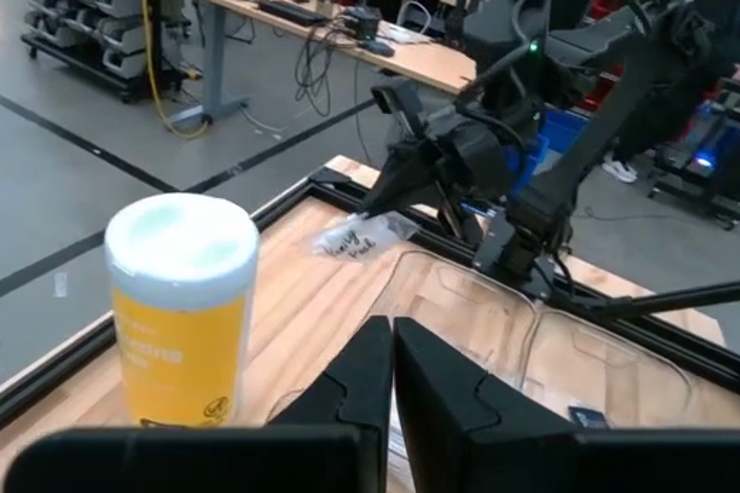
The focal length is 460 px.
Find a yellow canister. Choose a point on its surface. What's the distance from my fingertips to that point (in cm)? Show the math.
Where the fingertips would meet: at (393, 341), depth ≈ 11.0 cm
Yellow canister: at (181, 242), depth ≈ 32.1 cm
Forward = object depth - fingertip depth = 32.1 - 11.0 = 21.1 cm
Right of the fingertips ≈ -12.8 cm
Down from the fingertips ≈ -3.1 cm
Distance = √(forward² + right² + down²) = √(21.1² + (-12.8)² + (-3.1)²) = 24.9 cm
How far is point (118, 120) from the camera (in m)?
2.62
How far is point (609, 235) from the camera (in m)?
2.89
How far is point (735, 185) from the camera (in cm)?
342.2
